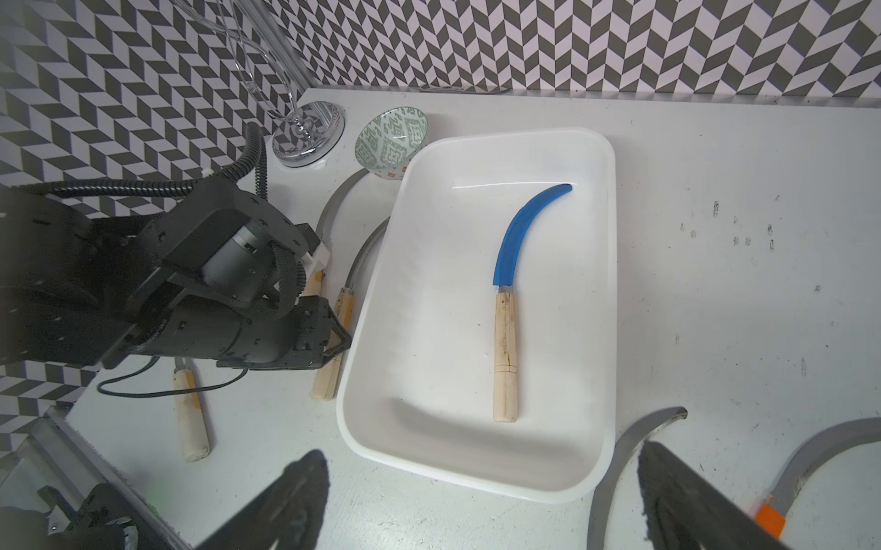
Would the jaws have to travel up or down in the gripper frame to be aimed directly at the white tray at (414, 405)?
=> Down.
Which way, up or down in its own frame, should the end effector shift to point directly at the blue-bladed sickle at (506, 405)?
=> Down.
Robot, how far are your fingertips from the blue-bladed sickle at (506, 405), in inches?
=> 8.6 inches.
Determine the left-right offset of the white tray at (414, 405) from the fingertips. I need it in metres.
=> 0.051 metres to the left.
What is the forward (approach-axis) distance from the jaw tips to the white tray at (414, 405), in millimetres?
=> 181 millimetres.
